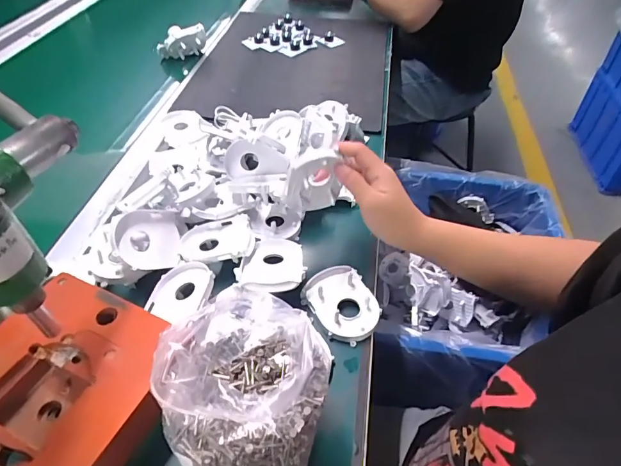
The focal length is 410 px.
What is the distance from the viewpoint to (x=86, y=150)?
1634 mm

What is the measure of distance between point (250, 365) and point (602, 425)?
0.219 meters

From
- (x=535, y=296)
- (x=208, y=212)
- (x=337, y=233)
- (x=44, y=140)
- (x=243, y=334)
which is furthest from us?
(x=337, y=233)

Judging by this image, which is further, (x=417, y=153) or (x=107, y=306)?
(x=417, y=153)

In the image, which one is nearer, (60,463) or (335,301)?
(60,463)

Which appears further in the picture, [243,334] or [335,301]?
[335,301]

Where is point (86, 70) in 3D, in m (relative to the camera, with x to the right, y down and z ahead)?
(-0.754, -0.549, 1.395)

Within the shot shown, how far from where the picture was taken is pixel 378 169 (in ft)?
1.360

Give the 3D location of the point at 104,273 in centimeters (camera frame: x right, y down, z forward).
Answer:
(-21.6, 4.3, 43.4)

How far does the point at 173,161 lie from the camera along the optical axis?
0.578 meters

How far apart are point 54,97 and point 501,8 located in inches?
55.18

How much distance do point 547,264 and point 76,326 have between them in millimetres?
443

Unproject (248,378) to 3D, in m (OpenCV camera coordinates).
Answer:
(-0.046, 0.108, 0.308)

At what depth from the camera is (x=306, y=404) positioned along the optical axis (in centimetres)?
29.5

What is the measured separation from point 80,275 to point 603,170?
1.624 m

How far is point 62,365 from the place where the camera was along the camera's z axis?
1.104 ft

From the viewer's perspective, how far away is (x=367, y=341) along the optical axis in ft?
1.364

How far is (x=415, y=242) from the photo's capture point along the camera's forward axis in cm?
43.2

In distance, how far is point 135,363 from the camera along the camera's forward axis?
0.321m

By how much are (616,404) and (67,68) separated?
5.379 ft

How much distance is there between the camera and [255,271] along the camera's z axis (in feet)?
1.458

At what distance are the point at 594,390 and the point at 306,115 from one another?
0.476 meters

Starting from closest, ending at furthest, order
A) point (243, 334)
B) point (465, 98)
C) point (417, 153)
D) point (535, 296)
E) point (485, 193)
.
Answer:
point (243, 334) < point (535, 296) < point (485, 193) < point (465, 98) < point (417, 153)
